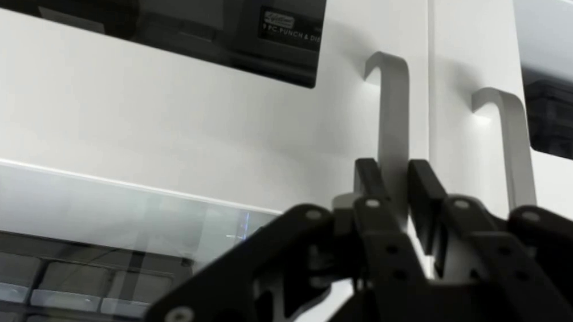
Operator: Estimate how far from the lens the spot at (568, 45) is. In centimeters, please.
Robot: 42.9 cm
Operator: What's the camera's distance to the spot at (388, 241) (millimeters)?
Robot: 100 mm
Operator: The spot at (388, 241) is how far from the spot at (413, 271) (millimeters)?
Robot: 12 mm
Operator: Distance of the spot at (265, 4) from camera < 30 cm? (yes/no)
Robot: no
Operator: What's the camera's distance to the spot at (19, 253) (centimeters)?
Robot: 43.2 cm
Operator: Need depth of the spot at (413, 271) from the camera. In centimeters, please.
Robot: 9.0 cm
